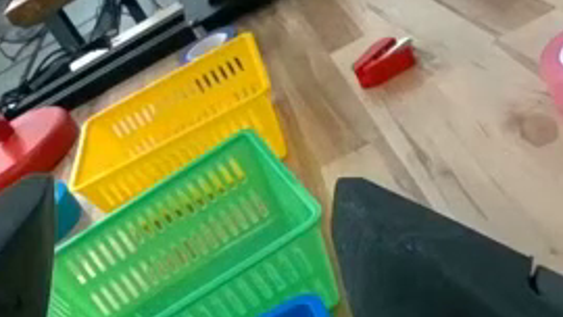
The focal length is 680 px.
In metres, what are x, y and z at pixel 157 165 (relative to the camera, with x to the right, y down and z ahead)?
(-0.085, 0.005, 0.457)

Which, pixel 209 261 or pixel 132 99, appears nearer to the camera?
pixel 209 261

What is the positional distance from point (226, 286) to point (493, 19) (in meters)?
0.288

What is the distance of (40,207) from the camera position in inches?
3.46

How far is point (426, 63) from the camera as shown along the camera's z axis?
484mm

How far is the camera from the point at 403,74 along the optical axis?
48.8 cm

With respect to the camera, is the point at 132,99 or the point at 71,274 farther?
the point at 132,99

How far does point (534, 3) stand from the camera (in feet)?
1.583

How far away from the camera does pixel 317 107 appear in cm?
50.5

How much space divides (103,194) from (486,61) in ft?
0.863

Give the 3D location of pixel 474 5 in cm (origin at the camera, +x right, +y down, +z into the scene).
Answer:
(13.8, -11.4, 52.4)

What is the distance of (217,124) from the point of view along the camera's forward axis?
1.498 ft

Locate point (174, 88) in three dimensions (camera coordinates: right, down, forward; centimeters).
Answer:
(-9.0, -5.8, 55.9)

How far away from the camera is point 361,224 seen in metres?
0.100

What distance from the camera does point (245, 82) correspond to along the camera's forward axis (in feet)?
1.801

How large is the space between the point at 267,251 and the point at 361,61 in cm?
22.2

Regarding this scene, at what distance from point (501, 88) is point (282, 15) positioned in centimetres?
32.4

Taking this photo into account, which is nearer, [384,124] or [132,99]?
[384,124]

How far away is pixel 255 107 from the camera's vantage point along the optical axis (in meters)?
0.465

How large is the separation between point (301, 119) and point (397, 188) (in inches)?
4.99

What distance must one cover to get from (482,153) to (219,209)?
149mm
